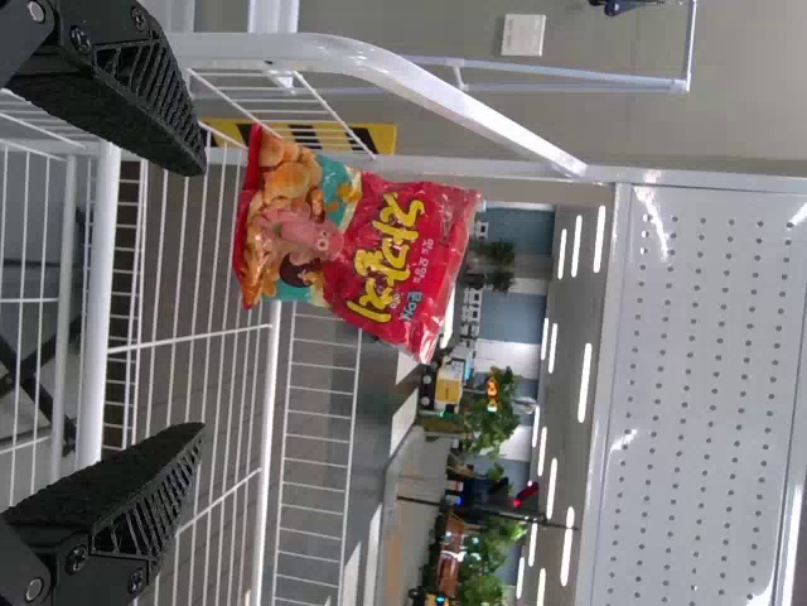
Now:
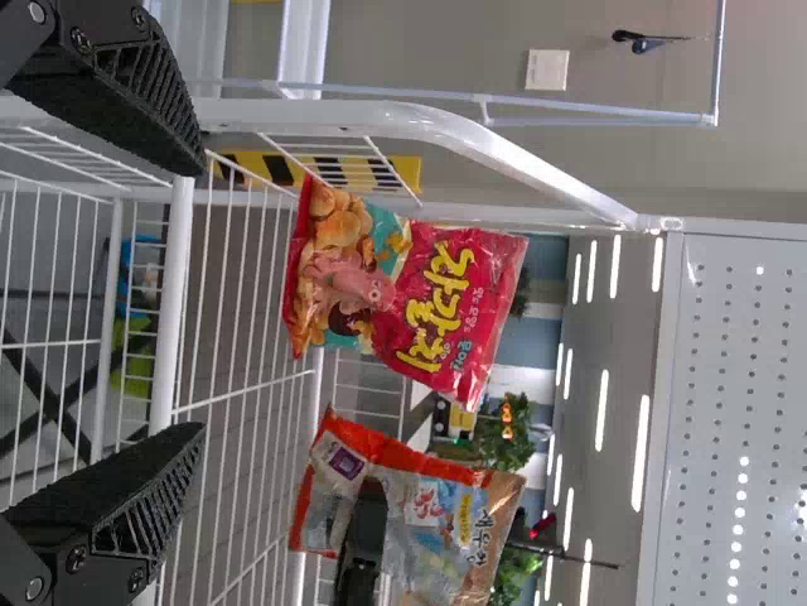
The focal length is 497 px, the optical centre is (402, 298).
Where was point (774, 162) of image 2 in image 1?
[747, 129]
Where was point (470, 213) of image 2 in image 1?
[423, 166]
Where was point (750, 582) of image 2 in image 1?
[688, 519]
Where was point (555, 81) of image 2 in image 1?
[531, 46]
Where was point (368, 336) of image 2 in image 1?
[320, 287]
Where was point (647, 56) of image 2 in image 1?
[621, 19]
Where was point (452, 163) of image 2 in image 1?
[428, 131]
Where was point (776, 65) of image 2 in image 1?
[750, 30]
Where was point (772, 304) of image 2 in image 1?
[715, 254]
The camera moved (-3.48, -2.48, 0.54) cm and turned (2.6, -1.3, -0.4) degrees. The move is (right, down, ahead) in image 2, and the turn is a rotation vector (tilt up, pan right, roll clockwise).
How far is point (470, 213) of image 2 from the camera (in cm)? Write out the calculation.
Match in image 1: (423, 166)
Lens distortion: small
Without the rotation = (423, 166) rotated by (-2.6, 1.3, 0.4) degrees = (435, 190)
Parallax in x = 435 - 470 = -35 px
Pixels from centre = 435 - 402 = 33 px
Depth = (focal length · move right - pixels from centre · move ahead) / parallax = (497 · (-3.48) - 33 · 0.54) / (-35) = (-1729.56 - 17.82) / (-35) = -1747.38 / (-35) = 49.9 cm
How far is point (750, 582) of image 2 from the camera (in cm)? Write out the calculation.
Match in image 1: (688, 519)
Lens distortion: small
Without the rotation = (688, 519) rotated by (-2.6, 1.3, 0.4) degrees = (708, 552)
Parallax in x = 708 - 750 = -42 px
Pixels from centre = 708 - 402 = 306 px
Depth = (focal length · move right - pixels from centre · move ahead) / parallax = (497 · (-3.48) - 306 · 0.54) / (-42) = (-1729.56 - 165.24) / (-42) = -1894.8 / (-42) = 45.1 cm
